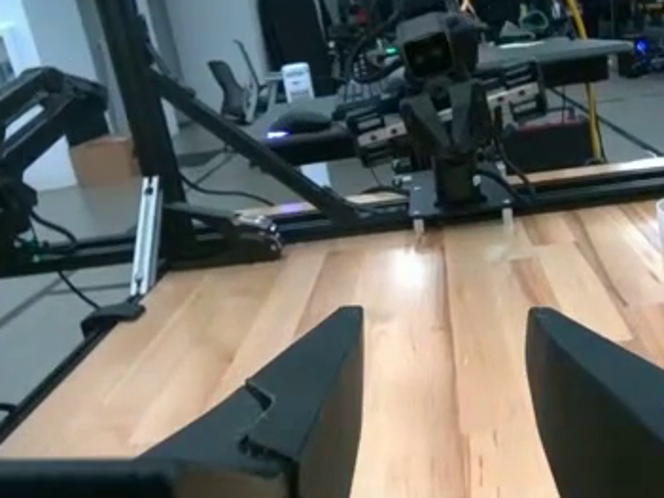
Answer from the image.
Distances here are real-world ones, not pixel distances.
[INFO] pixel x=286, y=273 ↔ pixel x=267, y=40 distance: 4.281m
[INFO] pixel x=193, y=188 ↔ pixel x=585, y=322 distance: 0.530m
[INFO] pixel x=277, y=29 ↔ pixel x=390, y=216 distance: 4.167m
